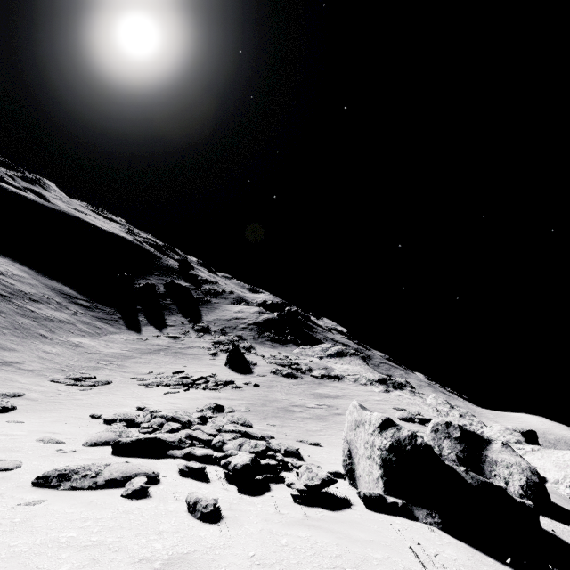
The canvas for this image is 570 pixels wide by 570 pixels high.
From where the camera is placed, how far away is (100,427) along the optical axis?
11.2m

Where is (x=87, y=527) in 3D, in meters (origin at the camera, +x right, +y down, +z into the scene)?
(-2.69, 3.31, 3.89)

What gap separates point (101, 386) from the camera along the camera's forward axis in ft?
65.9

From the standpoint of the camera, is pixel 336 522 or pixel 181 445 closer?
pixel 336 522

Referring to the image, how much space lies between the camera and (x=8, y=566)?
9.80 ft

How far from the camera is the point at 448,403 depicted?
23641 mm

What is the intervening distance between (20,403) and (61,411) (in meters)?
3.18

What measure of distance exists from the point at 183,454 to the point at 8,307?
102 feet

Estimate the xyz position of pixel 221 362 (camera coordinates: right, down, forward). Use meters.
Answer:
(-6.89, 8.33, 30.83)

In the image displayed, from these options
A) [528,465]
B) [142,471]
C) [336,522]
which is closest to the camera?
[336,522]

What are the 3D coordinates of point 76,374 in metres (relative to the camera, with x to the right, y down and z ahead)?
(-15.17, 6.50, 20.70)

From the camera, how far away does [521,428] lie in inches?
796

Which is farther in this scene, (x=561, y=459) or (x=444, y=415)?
(x=444, y=415)

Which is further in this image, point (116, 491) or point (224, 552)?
point (116, 491)

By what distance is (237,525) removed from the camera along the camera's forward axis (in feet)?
14.2

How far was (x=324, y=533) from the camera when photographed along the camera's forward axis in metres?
4.30

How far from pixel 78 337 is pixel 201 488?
31.0 metres

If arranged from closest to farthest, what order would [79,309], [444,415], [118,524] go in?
[118,524] → [444,415] → [79,309]

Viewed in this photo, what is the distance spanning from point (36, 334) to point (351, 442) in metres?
30.4

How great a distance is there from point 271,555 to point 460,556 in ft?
9.71

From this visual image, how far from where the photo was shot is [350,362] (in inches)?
1467

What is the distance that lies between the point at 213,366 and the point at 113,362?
8.92 m

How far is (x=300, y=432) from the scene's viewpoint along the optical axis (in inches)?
558
